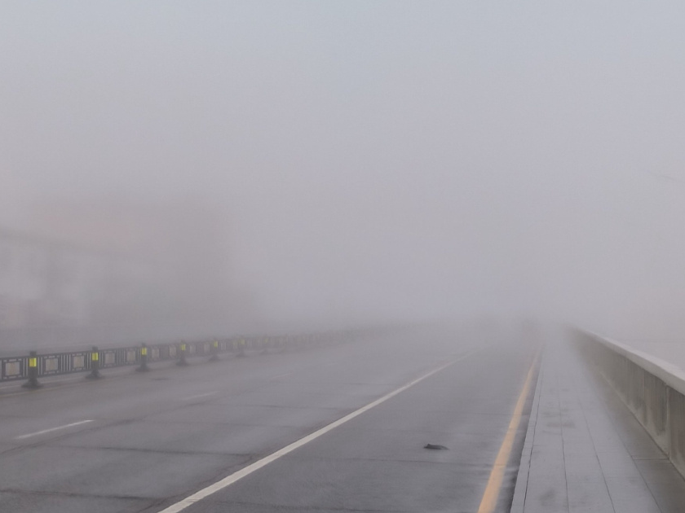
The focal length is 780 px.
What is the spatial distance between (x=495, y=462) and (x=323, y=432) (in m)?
3.23

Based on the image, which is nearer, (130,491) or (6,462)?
(130,491)

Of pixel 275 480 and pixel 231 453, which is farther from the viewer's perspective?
pixel 231 453

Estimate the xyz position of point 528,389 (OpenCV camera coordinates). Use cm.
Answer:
(476, 341, 1983)

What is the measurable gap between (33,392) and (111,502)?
12830 millimetres

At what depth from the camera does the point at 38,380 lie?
21502mm

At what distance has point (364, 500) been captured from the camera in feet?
25.0

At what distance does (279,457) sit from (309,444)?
115 centimetres

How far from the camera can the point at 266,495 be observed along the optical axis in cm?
775

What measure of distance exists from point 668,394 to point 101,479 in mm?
6769

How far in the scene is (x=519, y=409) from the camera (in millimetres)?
15633

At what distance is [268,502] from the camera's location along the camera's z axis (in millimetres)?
7447

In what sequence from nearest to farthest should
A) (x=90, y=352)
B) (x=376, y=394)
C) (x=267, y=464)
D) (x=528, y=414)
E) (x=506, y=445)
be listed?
(x=267, y=464), (x=506, y=445), (x=528, y=414), (x=376, y=394), (x=90, y=352)

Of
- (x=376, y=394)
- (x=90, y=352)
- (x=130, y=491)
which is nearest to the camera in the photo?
(x=130, y=491)

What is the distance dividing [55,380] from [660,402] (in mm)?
17198

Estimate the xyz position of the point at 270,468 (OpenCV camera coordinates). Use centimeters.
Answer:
(-85, 250, 913)

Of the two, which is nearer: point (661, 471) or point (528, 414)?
point (661, 471)

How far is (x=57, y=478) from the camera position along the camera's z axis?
8468mm

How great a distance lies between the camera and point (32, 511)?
6994 mm

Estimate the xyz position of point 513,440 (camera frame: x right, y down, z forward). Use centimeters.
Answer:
(254, 274, 1153)

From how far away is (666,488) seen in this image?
26.0 ft

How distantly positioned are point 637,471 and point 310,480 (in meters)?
3.72

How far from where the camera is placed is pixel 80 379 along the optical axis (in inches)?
884
